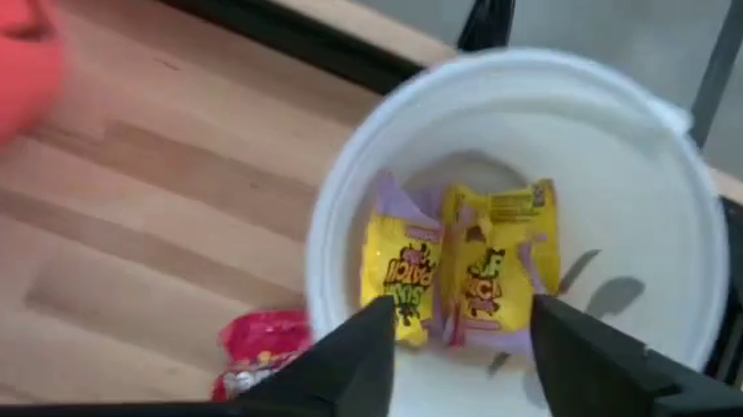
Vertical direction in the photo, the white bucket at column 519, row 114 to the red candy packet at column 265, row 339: down.
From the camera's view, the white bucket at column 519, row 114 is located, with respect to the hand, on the right.
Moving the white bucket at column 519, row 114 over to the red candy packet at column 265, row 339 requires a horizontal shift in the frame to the left.
